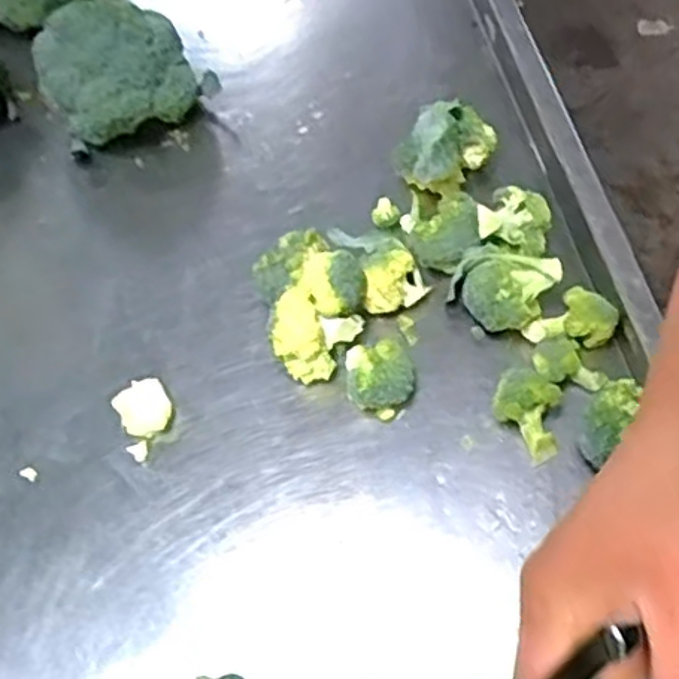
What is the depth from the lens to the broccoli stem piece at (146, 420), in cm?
57.9
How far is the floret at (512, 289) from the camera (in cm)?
59.1
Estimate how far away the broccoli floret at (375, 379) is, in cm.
57.1
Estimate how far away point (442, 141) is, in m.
0.61
